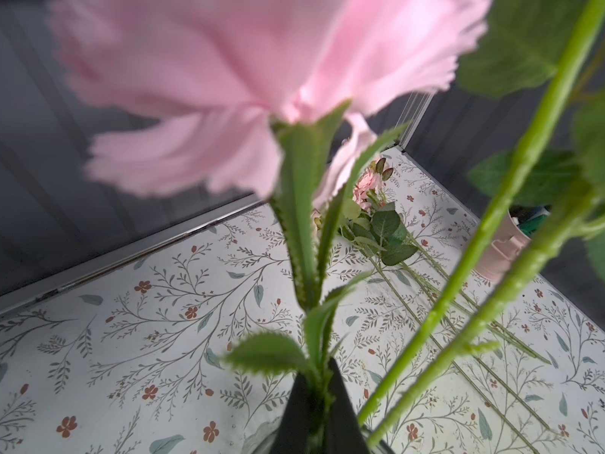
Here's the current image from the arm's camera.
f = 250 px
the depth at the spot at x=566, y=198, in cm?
7.0 centimeters

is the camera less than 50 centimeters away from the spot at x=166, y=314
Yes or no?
Yes

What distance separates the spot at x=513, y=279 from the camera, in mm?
80 millimeters

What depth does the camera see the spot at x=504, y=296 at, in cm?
8.2 centimeters

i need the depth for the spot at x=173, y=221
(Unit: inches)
16.5 inches

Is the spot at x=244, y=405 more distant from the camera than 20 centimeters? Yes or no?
Yes

